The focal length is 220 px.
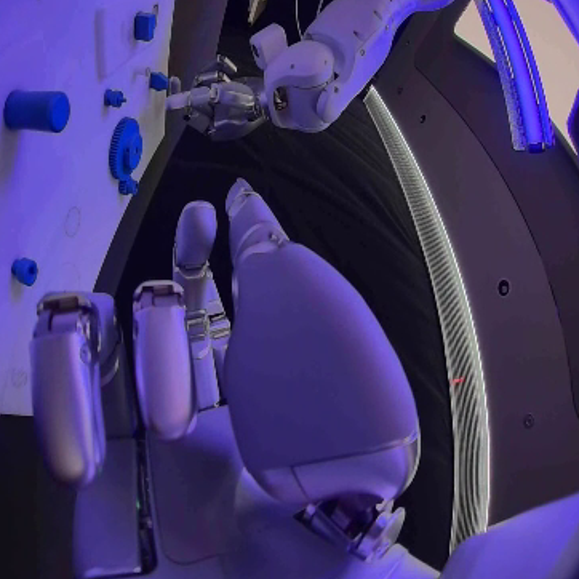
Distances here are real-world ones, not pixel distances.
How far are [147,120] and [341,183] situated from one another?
1131mm

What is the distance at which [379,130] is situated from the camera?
75.95 inches

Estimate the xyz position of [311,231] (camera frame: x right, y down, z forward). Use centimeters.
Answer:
(9.7, -20.3, 93.6)

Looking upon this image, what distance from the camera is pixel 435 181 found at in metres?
1.43

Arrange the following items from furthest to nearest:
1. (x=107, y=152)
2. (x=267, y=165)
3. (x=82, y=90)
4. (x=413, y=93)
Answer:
(x=413, y=93) → (x=267, y=165) → (x=107, y=152) → (x=82, y=90)

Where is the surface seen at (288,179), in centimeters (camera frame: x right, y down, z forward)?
(0.4, -41.2, 97.2)

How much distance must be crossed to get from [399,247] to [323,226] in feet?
2.00

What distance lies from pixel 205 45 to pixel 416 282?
1411 millimetres

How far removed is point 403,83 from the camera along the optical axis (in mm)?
1733

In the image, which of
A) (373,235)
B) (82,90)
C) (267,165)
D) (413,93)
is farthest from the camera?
(413,93)

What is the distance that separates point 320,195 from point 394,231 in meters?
0.60

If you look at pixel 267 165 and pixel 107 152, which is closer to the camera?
pixel 107 152

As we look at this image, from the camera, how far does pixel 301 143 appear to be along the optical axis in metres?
1.14

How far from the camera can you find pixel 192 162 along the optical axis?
0.74 metres

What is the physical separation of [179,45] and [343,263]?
2.891ft

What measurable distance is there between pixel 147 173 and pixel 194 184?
460 millimetres

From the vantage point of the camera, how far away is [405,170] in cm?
165.0

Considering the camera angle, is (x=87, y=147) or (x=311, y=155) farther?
(x=311, y=155)

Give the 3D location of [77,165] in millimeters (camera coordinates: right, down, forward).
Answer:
(-175, -84, 111)

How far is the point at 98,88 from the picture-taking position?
4.07 inches

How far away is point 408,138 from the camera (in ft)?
5.52

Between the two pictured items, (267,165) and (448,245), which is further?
(448,245)

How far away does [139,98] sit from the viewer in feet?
0.59
